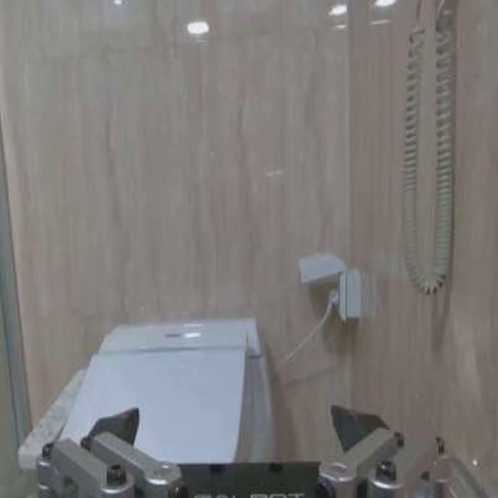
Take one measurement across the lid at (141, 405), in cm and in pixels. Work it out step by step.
Actual size: about 36.5 cm
Edges: (74, 405), (240, 405)
Size in pixels = 240 - 74 = 166 px
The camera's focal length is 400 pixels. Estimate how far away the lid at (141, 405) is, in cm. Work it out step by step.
Depth = focal length * actual size / size in pixels = 400 * 36.5 / 166 = 88.0 cm
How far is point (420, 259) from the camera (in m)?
0.54
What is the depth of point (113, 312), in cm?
128.0
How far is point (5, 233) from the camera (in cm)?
128.6
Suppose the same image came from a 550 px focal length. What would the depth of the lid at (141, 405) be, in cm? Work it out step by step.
Depth = focal length * actual size / size in pixels = 550 * 36.5 / 166 = 120.9 cm
